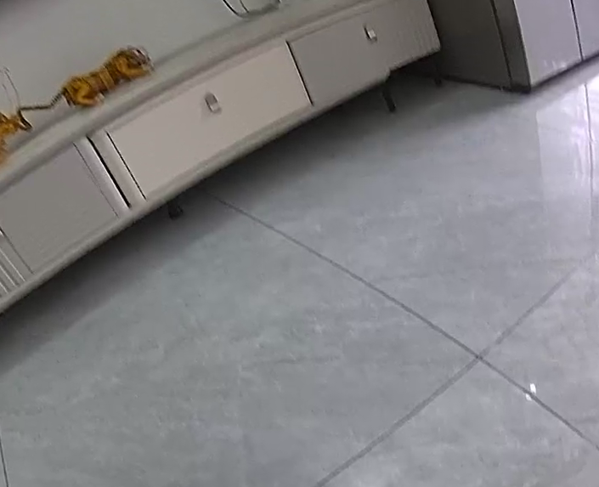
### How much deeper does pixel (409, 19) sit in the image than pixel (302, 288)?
21.3 inches.

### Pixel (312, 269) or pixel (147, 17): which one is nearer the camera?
Pixel (312, 269).

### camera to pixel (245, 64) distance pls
54.0 inches.

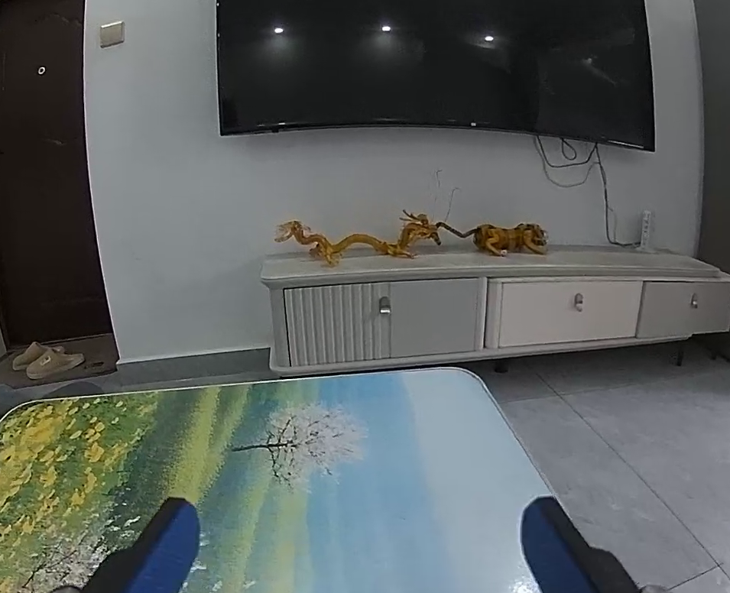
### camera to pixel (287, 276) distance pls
49.6 inches.

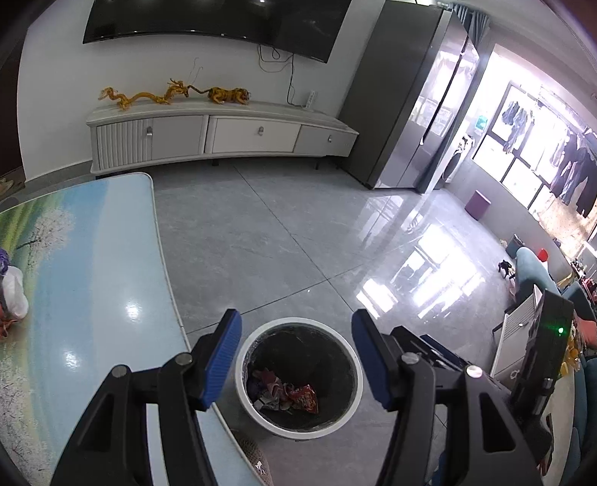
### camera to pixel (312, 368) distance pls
19.9 inches.

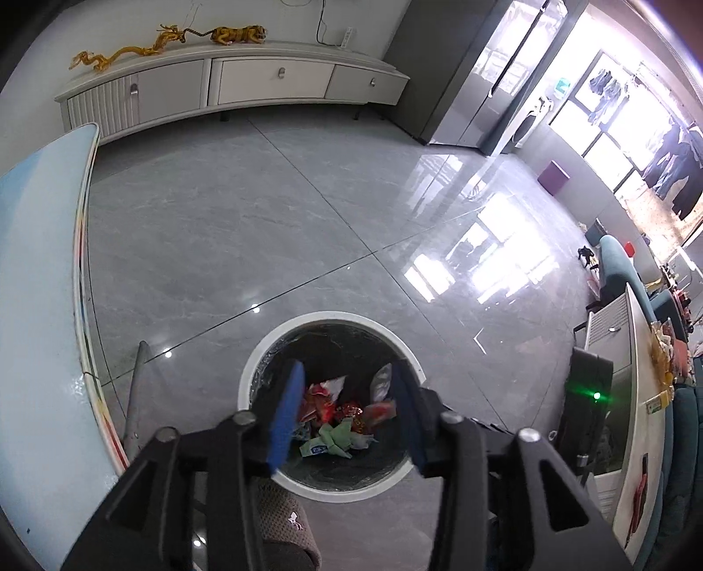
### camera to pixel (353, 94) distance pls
46.9 inches.

